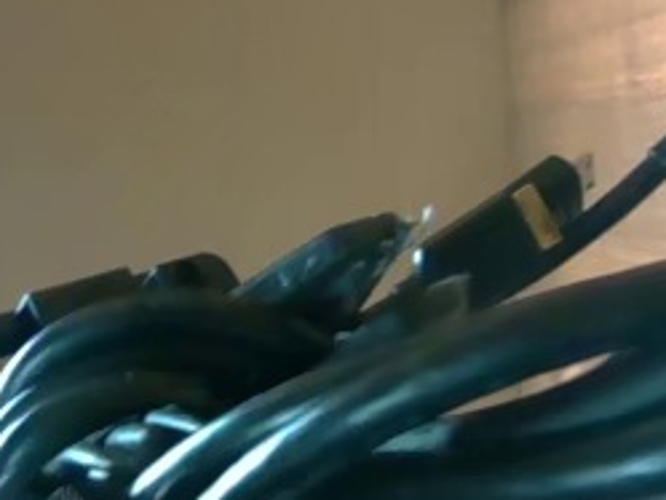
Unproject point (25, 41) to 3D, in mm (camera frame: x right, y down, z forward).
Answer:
(-310, -211, 842)

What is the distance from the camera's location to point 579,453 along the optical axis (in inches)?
2.99

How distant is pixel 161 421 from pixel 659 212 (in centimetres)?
58.4

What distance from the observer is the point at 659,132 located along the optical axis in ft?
2.030

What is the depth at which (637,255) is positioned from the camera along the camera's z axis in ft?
2.185

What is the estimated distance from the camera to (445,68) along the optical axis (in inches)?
34.90

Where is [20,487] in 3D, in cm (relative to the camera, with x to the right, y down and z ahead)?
(-4.1, 3.1, 11.2)

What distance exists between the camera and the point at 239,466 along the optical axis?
0.277 ft

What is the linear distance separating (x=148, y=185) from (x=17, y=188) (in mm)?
136

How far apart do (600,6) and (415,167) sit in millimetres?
265

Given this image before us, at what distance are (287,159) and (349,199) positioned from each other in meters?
0.075

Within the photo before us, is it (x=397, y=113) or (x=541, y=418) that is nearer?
(x=541, y=418)

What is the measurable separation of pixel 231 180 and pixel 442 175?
0.216 meters

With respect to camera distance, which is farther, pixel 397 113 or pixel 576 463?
pixel 397 113

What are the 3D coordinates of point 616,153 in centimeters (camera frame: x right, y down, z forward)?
(21.6, -7.5, 68.4)

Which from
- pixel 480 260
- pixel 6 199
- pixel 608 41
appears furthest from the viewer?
pixel 6 199

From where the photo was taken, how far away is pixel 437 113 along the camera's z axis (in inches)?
35.08

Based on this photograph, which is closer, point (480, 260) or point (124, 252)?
point (480, 260)

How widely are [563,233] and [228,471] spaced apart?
0.102 m

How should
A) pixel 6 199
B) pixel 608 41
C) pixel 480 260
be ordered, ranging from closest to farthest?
pixel 480 260 < pixel 608 41 < pixel 6 199

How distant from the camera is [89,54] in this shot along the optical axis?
33.36 inches

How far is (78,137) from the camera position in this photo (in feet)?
2.820

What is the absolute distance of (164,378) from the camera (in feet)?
0.367
